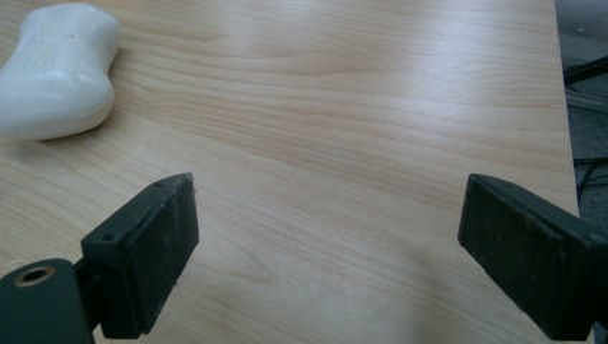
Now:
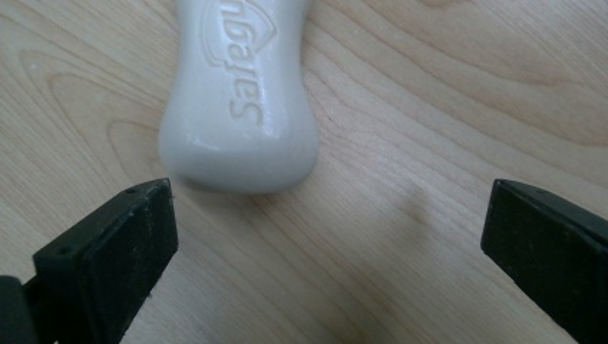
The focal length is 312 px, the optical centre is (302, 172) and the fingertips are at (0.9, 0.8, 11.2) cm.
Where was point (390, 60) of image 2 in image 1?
[181, 66]
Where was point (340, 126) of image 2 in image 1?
[146, 101]
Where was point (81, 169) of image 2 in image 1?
out of view
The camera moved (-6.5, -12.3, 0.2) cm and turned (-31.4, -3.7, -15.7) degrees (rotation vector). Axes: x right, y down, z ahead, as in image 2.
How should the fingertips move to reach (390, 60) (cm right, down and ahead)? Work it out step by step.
Match in image 1: (181, 66)
Lens distortion: small
Without the rotation = (181, 66) rotated by (31.4, 3.7, 15.7) degrees = (228, -242)
Shift in y = -242 - 60 = -302 px
Pixels from centre = -242 - 172 = -414 px
Depth = (focal length * move down - pixels from centre * move ahead) / shift = (312 * (-12.3) - (-414) * 0.2) / (-302) = (-3837.6 - (-82.8)) / (-302) = -3754.8 / (-302) = 12.4 cm
Right of the camera = (x - centre x) * depth / focal length = (390 - 302) * 12.4 / 312 = 3.5 cm
Down from the camera = (y - centre y) * depth / focal length = (60 - 172) * 12.4 / 312 = -4.5 cm
From the fingertips = (right, down, depth) - fingertips = (3.5, -4.5, 12.4) - (0.9, 0.8, 11.2) = (2.6, -5.3, 1.2) cm
Is that point where the fingertips would close? no
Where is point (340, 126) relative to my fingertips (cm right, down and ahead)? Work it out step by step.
Match in image 1: (146, 101)
Lens distortion: small
Without the rotation = (146, 101) rotated by (31.4, 3.7, 15.7) degrees = (176, -183)
Shift in y = -183 - 126 = -309 px
Pixels from centre = -183 - 172 = -355 px
Depth = (focal length * move down - pixels from centre * move ahead) / shift = (312 * (-12.3) - (-355) * 0.2) / (-309) = (-3837.6 - (-71)) / (-309) = -3766.6 / (-309) = 12.2 cm
Right of the camera = (x - centre x) * depth / focal length = (340 - 302) * 12.2 / 312 = 1.5 cm
Down from the camera = (y - centre y) * depth / focal length = (126 - 172) * 12.2 / 312 = -1.8 cm
From the fingertips = (right, down, depth) - fingertips = (1.5, -1.8, 12.2) - (0.9, 0.8, 11.2) = (0.6, -2.6, 1.0) cm
Is that point where the fingertips would close? no
